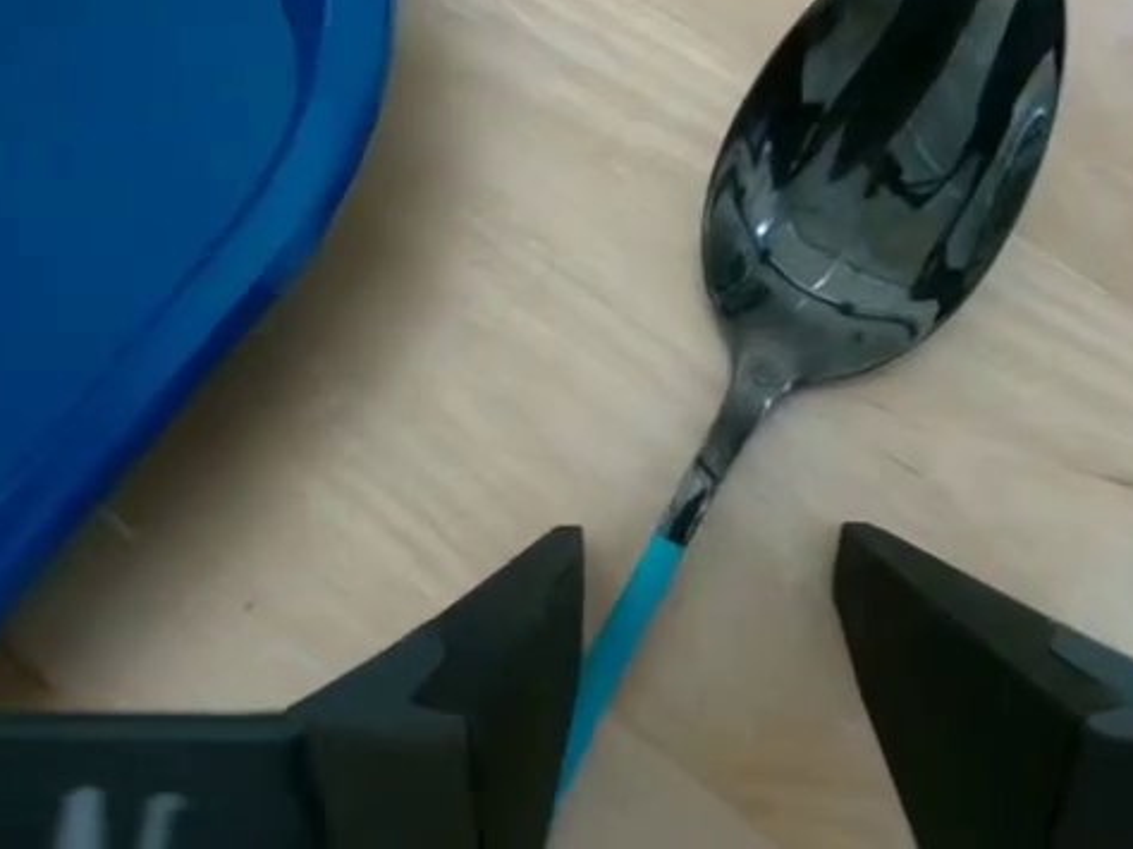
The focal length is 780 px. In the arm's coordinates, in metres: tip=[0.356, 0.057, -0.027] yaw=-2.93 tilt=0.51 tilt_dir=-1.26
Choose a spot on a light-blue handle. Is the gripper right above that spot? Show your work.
Light-blue handle: pixel (608, 661)
Spot straight below the gripper: (709, 553)
Error right in the picture ~ -0.013 m
Error up in the picture ~ -0.014 m
Picture right, in the arm's axes = (cos(yaw), sin(yaw)) = (cos(-2.93), sin(-2.93)) = (-0.978, -0.210)
Picture up, in the arm's axes = (-sin(yaw), cos(yaw)) = (0.210, -0.978)
Move = error right * picture right + error up * picture up = -0.013 * (-0.978, -0.210) + (-0.014) * (0.210, -0.978) = (0.010, 0.016) m
Goal = tip + move = (0.356, 0.057) + (0.010, 0.016) = (0.366, 0.073) m
Distance to move = sqrt(0.010**2 + 0.016**2) = 0.019 m
Lined up (within 0.02 m)? 0.019 < 0.02, so yes
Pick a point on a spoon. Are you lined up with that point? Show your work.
Spoon: pixel (852, 123)
Spot straight below the gripper: (709, 553)
Error right in the picture ~ 0.016 m
Error up in the picture ~ 0.052 m
Picture right, in the arm's axes = (cos(yaw), sin(yaw)) = (cos(-2.93), sin(-2.93)) = (-0.978, -0.210)
Picture up, in the arm's axes = (-sin(yaw), cos(yaw)) = (0.210, -0.978)
Move = error right * picture right + error up * picture up = 0.016 * (-0.978, -0.210) + 0.052 * (0.210, -0.978) = (-0.005, -0.054) m
Goal = tip + move = (0.356, 0.057) + (-0.005, -0.054) = (0.351, 0.003) m
Distance to move = sqrt((-0.005)**2 + (-0.054)**2) = 0.054 m
Lined up (within 0.02 m)? 0.054 >= 0.02, so no
